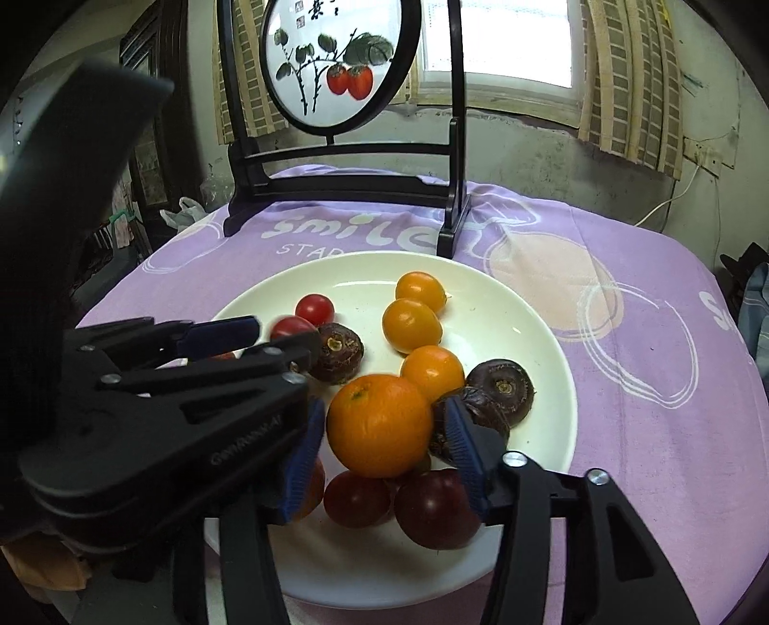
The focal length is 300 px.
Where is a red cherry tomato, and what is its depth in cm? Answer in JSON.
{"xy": [316, 309], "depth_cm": 21.3}
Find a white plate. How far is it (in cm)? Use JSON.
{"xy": [332, 565], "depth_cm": 10.7}
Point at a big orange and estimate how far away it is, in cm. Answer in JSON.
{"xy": [380, 417], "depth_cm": 10.7}
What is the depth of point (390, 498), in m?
0.124
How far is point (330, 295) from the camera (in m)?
0.250
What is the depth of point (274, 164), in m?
1.054
